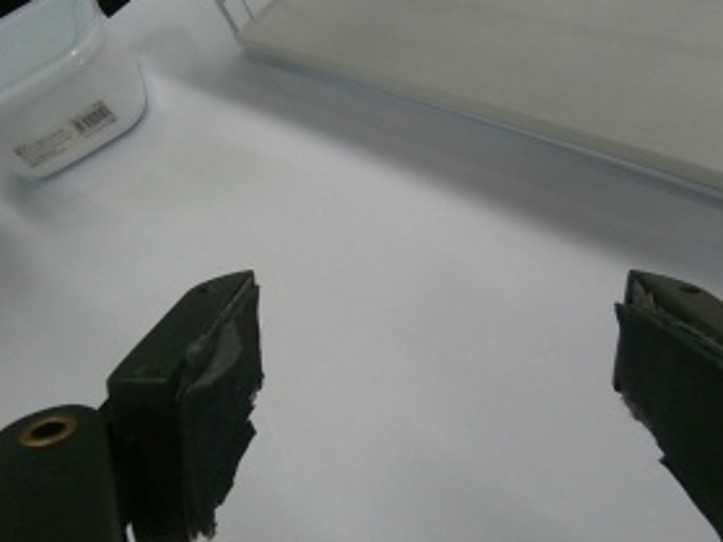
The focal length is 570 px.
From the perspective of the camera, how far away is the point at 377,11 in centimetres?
35.4

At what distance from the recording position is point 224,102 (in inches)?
15.12

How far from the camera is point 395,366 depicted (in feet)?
0.756

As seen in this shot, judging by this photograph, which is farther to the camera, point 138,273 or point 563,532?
point 138,273

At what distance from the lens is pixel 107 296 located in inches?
12.38

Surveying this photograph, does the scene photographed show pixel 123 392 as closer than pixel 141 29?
Yes

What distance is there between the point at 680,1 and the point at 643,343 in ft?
0.826

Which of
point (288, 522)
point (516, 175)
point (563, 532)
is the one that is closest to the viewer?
point (563, 532)

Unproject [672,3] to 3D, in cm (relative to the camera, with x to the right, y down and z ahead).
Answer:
(15.2, -13.1, 26.7)

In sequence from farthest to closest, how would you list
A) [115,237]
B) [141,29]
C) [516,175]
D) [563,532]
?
[141,29]
[115,237]
[516,175]
[563,532]

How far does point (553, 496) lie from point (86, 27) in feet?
1.244

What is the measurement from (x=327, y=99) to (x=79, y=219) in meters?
0.175

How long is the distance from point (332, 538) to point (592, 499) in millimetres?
91

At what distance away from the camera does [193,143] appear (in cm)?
37.0

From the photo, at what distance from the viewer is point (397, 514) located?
198 millimetres

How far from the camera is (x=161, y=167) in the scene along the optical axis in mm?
367

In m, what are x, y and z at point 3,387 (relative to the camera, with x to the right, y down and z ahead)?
(-0.187, 0.061, 0.303)

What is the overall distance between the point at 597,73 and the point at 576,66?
0.012m

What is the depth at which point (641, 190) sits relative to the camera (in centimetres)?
23.4

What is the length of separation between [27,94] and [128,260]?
0.425 ft

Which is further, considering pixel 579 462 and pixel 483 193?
pixel 483 193

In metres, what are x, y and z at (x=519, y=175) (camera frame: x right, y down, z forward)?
(0.075, -0.045, 0.263)

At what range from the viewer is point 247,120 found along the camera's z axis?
1.192ft
